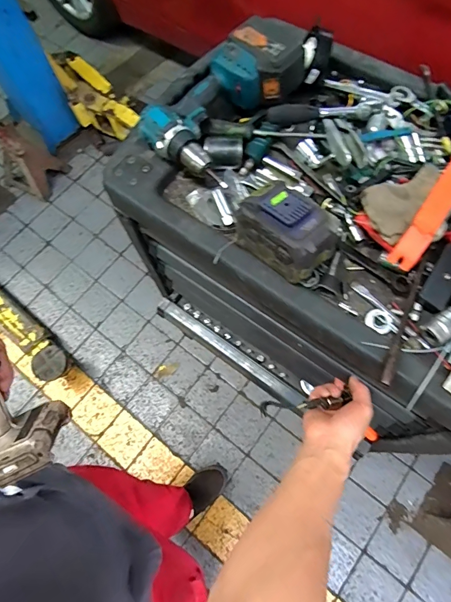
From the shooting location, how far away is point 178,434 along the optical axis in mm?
1383

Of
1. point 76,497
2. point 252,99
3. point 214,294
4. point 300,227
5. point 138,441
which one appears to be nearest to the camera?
point 300,227

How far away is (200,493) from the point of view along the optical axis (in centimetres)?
126.5

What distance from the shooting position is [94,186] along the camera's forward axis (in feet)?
5.988

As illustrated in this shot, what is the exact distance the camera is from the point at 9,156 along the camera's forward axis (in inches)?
69.78

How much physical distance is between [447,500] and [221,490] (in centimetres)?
76.0

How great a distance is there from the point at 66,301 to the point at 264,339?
985mm

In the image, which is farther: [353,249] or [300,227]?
[353,249]

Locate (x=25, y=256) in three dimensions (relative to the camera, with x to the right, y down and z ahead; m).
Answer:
(-0.894, -0.198, 1.698)

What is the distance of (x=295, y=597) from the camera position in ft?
1.099

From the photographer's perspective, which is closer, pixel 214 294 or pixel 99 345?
pixel 214 294

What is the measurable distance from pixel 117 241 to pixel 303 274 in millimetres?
1378

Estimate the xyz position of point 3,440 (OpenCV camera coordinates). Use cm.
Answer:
(-20.3, 12.7, 34.7)

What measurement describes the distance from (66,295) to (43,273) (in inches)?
6.43

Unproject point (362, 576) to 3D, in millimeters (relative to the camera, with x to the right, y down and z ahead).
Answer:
(432, 867, 1191)

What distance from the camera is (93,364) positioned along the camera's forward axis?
4.933 feet

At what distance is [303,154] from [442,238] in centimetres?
23.6

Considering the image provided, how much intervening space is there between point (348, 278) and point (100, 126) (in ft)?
5.806

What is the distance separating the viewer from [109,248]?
1.695 metres

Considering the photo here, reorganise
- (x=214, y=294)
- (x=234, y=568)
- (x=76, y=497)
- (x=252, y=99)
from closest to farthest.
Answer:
(x=234, y=568) < (x=76, y=497) < (x=252, y=99) < (x=214, y=294)

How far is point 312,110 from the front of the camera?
22.76 inches

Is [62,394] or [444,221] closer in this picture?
[444,221]

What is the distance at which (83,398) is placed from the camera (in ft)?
4.761
